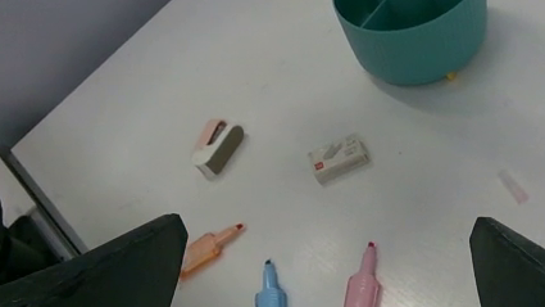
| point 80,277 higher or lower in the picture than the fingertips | lower |
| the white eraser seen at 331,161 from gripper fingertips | 34.8 cm |
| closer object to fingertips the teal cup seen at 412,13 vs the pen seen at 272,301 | the pen |
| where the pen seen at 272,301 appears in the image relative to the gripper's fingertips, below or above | below |
